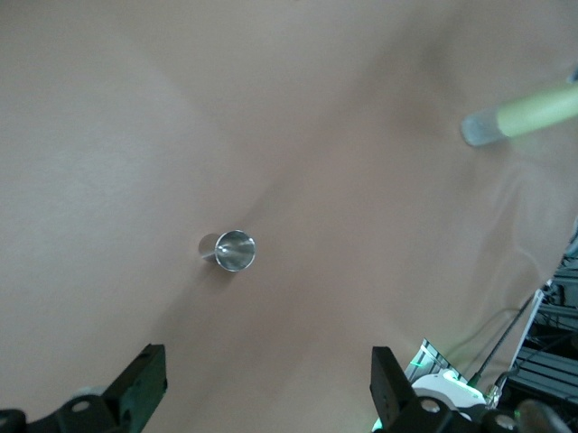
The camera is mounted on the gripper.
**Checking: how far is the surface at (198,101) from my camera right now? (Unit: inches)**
20.0

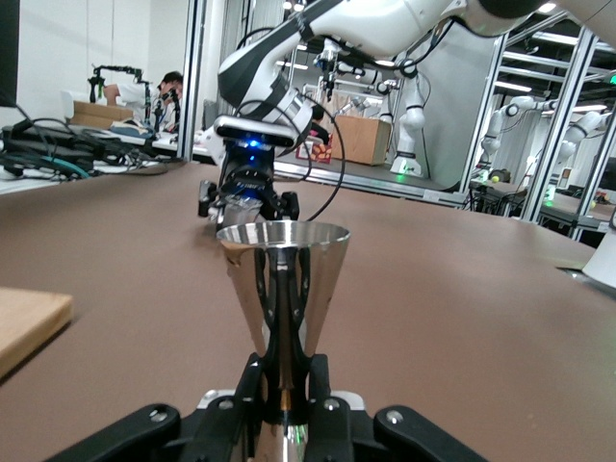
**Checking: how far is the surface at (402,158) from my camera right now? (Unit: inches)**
97.3

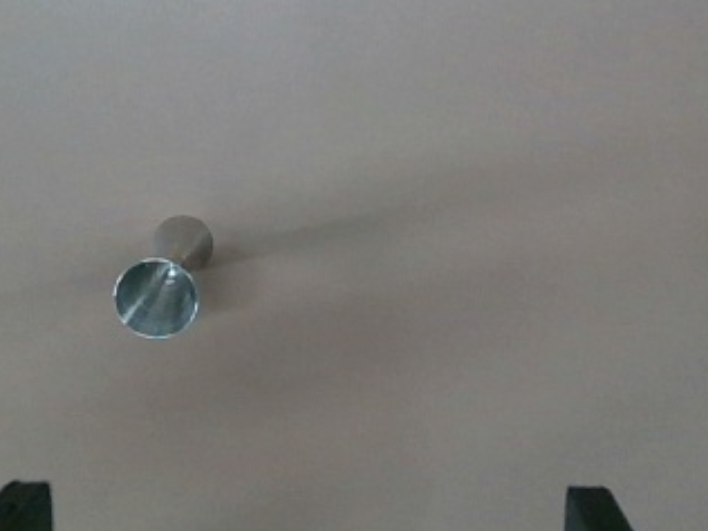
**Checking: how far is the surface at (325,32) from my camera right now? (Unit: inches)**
22.5

